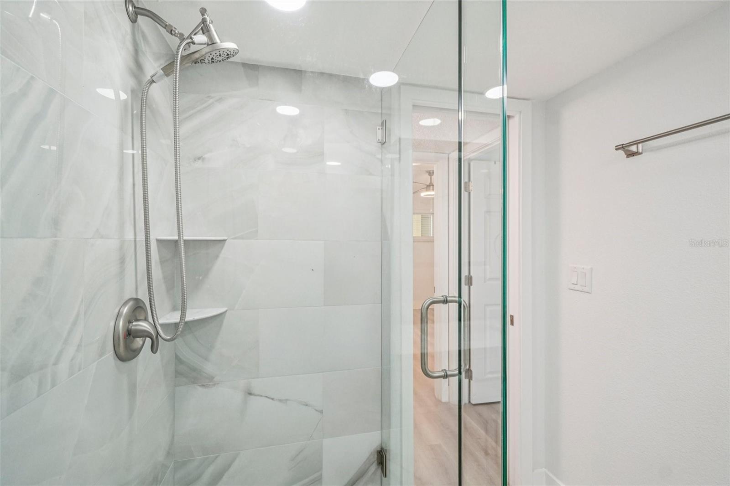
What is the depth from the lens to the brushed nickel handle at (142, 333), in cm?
92.4
